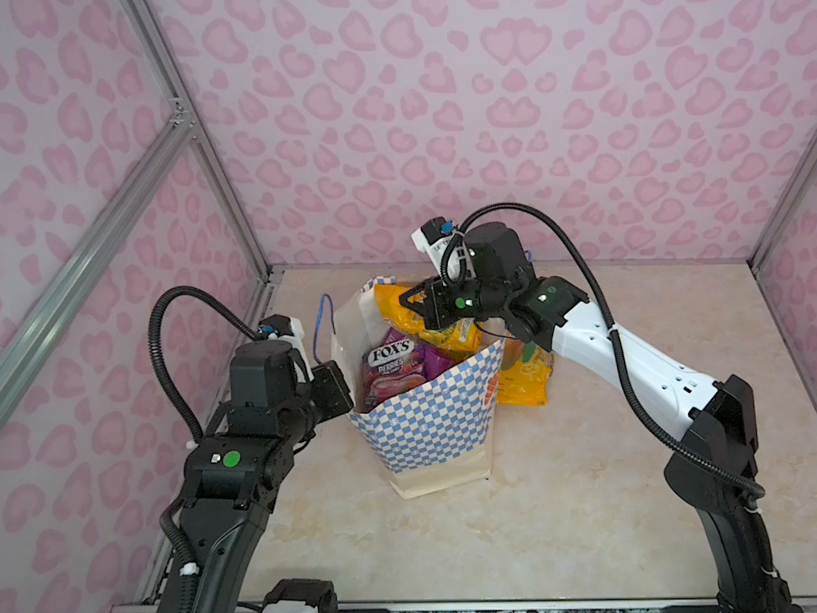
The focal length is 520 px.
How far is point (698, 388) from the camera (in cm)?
53.4
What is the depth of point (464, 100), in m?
0.965
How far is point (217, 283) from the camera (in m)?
1.080
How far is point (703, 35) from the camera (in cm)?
88.4
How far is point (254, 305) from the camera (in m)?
1.212
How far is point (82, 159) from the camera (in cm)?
72.5
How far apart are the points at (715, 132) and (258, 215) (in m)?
0.969
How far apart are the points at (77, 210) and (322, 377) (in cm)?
43.7
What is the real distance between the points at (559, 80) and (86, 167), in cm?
76.0
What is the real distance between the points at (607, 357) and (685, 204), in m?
0.722
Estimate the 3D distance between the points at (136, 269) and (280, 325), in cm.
38.5
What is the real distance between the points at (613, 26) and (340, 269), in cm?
76.6
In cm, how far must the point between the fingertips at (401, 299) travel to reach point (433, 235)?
13.0
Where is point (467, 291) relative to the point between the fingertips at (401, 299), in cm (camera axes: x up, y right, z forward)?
0.9, 10.3, -9.0
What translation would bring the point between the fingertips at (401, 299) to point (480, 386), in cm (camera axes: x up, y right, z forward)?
-12.9, 12.0, -2.1
